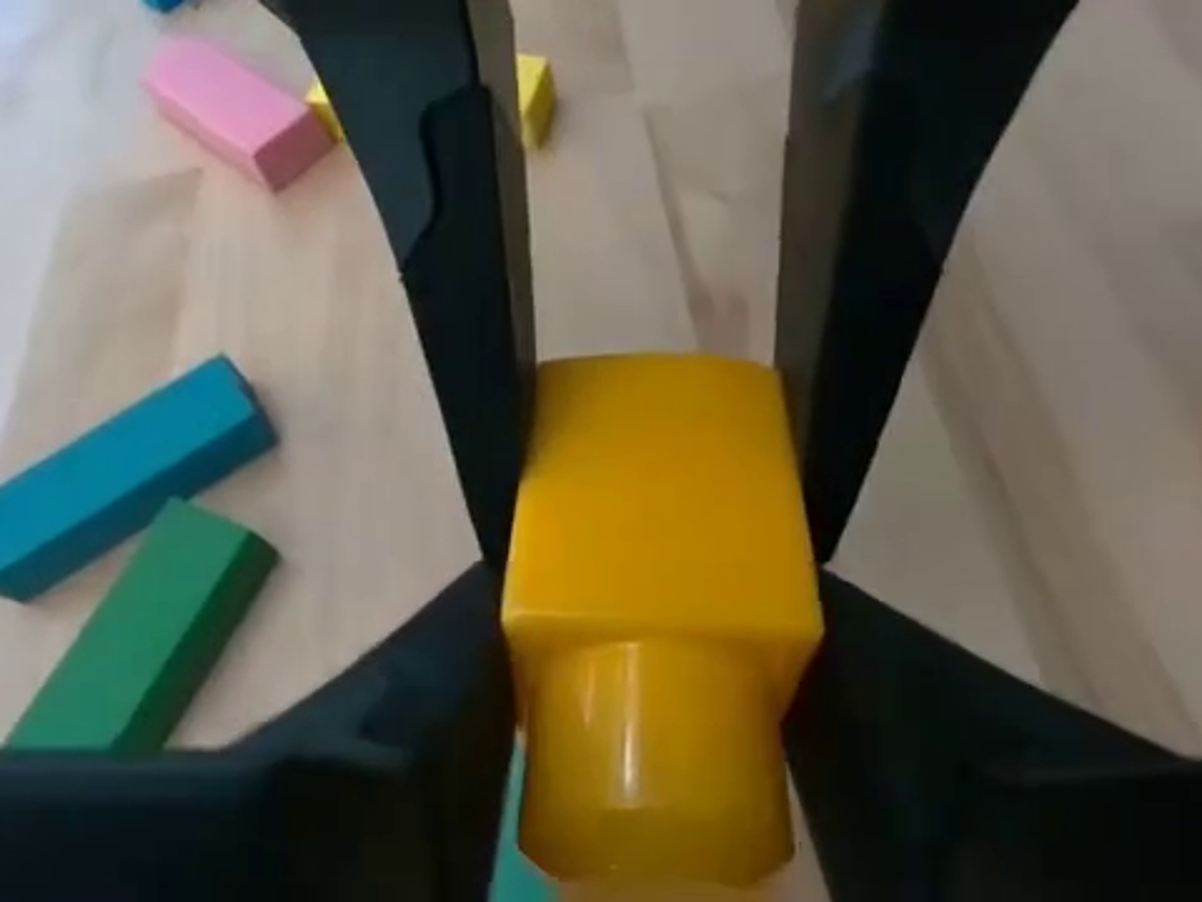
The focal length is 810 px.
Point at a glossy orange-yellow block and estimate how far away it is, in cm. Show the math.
Position in the image: (662, 602)
Edge pixels: (503, 613), (821, 624)
Apparent size = √((821 - 503)² + (624 - 613)²) = 318 px
Physical size ≈ 3.0 cm
Distance = focal length × physical size / apparent size = 810 × 3.0 / 318 = 7.6 cm
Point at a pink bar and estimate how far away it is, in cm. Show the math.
Position in the image: (216, 98)
Edge pixels: (210, 150), (259, 77)
Apparent size = √((259 - 210)² + (150 - 77)²) = 88 px
Physical size ≈ 2.7 cm
Distance = focal length × physical size / apparent size = 810 × 2.7 / 88 = 24.9 cm
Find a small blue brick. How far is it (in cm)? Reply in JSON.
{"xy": [194, 429], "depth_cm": 19.1}
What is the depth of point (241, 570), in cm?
17.6
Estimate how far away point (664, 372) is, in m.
0.096
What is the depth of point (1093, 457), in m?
0.164
